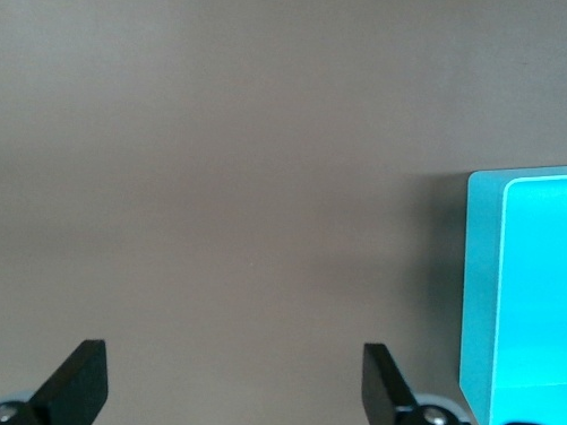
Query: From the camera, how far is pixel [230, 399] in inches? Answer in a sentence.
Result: The photo places pixel [230, 399] at a depth of 24 in.
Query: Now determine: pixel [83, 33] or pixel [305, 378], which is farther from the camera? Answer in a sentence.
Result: Depth comparison of pixel [83, 33] and pixel [305, 378]: the farther is pixel [305, 378].
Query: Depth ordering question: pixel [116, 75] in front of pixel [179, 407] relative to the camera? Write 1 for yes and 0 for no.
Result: 1
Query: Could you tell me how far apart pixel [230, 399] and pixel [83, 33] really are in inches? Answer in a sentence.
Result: Measured in 3D, the distance from pixel [230, 399] to pixel [83, 33] is 20 in.
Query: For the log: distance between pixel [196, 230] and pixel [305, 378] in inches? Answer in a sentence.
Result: The distance separating pixel [196, 230] and pixel [305, 378] is roughly 10 in.
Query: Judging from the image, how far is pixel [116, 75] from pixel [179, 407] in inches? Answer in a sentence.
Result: The Euclidean distance from pixel [116, 75] to pixel [179, 407] measures 17 in.
